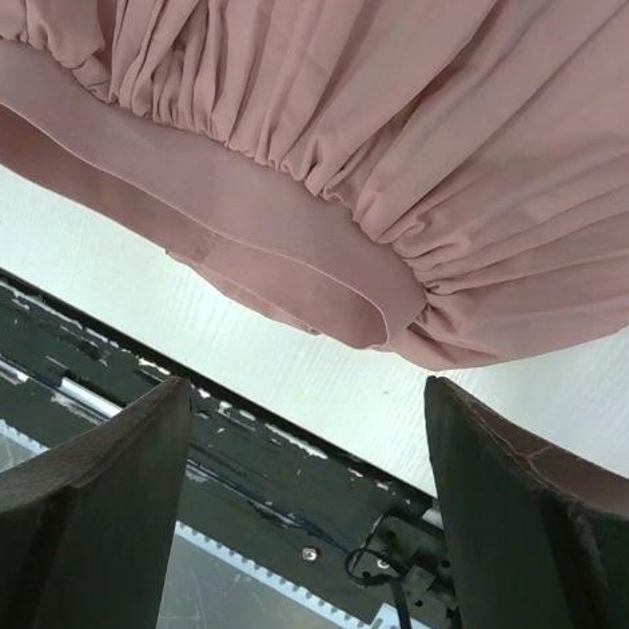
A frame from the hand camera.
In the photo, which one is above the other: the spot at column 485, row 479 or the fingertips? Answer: The fingertips
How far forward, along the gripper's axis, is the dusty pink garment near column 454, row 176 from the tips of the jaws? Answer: 5.9 inches
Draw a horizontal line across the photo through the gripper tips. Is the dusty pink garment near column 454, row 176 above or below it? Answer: Above
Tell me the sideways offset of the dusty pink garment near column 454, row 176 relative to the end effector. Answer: Right 2.8 inches
